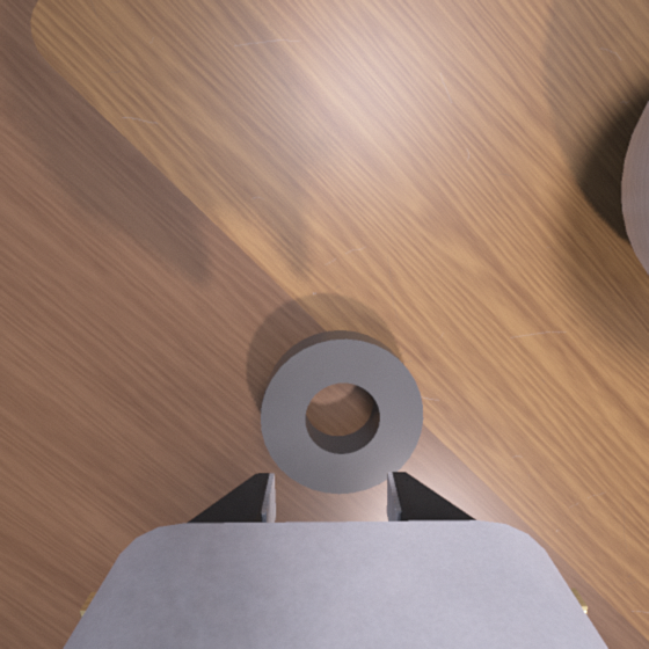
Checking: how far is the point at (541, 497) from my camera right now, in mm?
238 millimeters
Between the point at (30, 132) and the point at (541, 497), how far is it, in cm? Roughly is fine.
28 centimeters
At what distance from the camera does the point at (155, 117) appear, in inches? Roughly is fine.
8 inches
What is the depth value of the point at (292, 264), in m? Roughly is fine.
0.21 meters
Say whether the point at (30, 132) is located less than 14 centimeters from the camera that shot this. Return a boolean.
false
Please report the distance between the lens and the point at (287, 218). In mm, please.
206 millimeters
